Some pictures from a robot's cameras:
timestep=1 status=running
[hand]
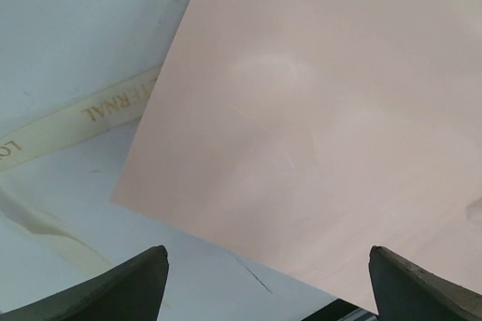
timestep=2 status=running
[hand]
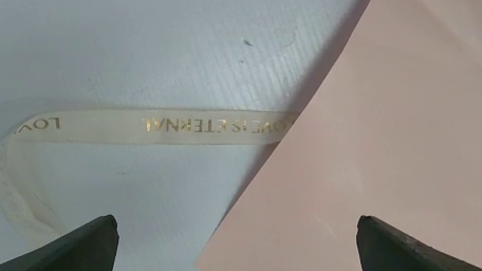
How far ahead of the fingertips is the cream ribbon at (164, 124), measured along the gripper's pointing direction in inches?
5.1
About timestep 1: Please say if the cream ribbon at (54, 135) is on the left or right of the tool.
left
